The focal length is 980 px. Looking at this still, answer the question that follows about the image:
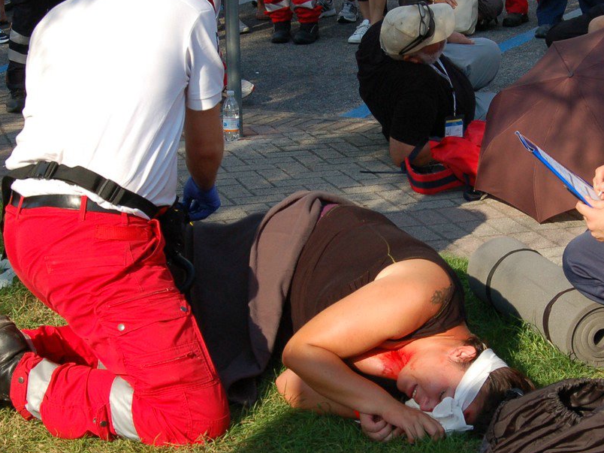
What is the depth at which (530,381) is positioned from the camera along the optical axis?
3310mm

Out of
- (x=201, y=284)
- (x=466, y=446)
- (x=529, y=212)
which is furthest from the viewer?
(x=529, y=212)

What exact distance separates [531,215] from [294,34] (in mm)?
4625

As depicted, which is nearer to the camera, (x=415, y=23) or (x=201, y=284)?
(x=201, y=284)

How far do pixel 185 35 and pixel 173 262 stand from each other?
2.57ft

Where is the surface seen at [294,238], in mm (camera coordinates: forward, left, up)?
(3679, 27, -45)

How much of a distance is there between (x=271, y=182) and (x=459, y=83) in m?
1.30

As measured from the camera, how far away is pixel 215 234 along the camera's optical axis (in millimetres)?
3939

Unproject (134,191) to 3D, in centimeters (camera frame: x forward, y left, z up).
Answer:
(334, 55, 12)

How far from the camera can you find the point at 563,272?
13.0 ft

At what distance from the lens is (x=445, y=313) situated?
3365mm

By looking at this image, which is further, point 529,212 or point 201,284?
point 529,212

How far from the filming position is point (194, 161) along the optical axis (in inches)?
145

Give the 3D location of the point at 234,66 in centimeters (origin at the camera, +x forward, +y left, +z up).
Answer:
(637, 43, 103)

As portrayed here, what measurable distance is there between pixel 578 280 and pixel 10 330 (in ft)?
6.99

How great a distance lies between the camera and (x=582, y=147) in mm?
4786

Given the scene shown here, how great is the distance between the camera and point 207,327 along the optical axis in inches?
145

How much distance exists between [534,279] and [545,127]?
1.24 metres

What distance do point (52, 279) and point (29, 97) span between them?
633 millimetres

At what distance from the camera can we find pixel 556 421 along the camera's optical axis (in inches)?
109

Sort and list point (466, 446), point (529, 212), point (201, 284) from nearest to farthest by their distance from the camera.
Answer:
point (466, 446) < point (201, 284) < point (529, 212)

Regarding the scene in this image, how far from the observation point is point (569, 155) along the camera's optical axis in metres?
4.81

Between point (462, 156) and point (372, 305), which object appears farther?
point (462, 156)
